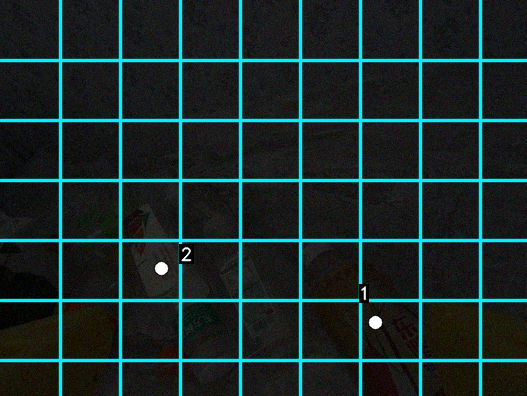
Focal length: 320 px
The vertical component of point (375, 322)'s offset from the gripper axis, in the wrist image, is four inches down.
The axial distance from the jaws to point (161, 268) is seven inches.
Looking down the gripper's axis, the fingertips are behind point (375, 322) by four inches.
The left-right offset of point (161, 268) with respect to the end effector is four inches left.
